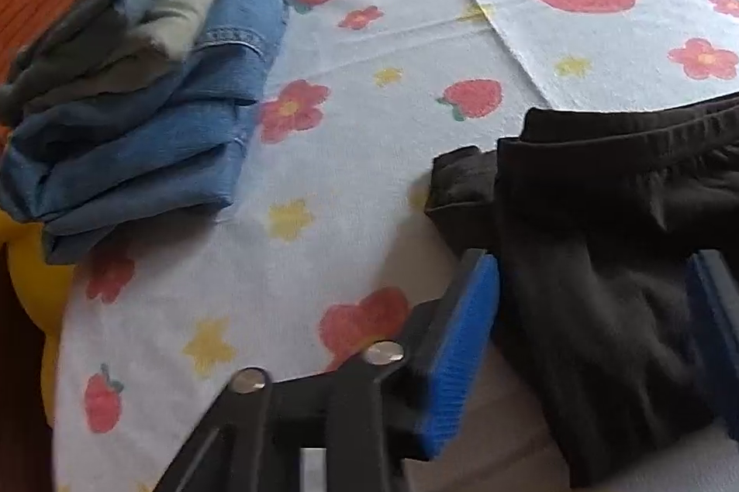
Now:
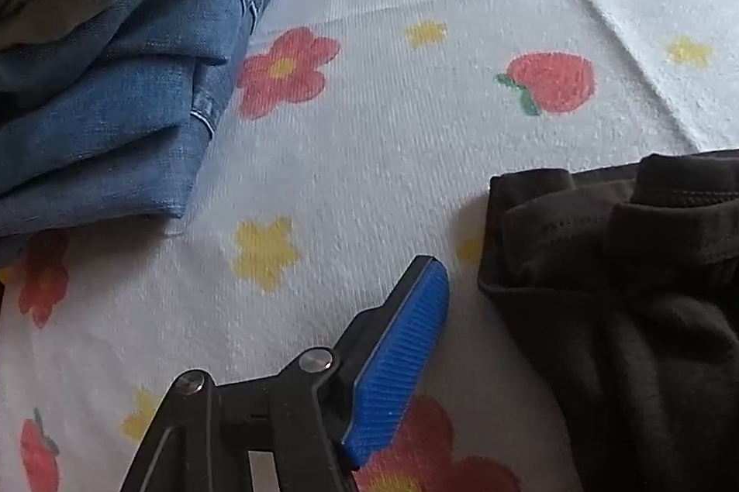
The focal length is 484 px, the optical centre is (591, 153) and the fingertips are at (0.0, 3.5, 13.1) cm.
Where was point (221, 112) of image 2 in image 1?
[250, 139]
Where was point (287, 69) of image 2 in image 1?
[293, 109]
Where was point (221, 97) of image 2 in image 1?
[250, 128]
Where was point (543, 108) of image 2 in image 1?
[467, 116]
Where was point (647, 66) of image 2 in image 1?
[539, 80]
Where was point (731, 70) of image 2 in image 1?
[603, 75]
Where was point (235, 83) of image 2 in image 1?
[257, 120]
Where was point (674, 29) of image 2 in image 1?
[563, 51]
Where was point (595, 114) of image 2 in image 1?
[501, 115]
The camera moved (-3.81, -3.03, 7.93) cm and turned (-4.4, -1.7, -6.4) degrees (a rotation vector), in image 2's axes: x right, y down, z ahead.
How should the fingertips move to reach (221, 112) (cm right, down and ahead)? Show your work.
Same point in image 1: (250, 139)
Lens distortion: too large to triangulate
Depth ≈ 14.7 cm
Right of the camera ≈ -14.4 cm
Down from the camera ≈ -1.6 cm
From the fingertips = (right, down, depth) - fingertips = (-14.4, -1.6, 14.7) - (0.0, 3.5, 13.1) = (-14.4, -5.1, 1.6) cm
Between the fingers? no
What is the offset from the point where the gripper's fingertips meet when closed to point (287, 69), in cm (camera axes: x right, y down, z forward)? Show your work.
Same point in image 1: (293, 109)
Lens distortion: too large to triangulate
Depth ≈ 17.7 cm
Right of the camera ≈ -13.1 cm
Down from the camera ≈ -3.7 cm
From the fingertips = (right, down, depth) - fingertips = (-13.1, -3.7, 17.7) - (0.0, 3.5, 13.1) = (-13.1, -7.2, 4.6) cm
Between the fingers? no
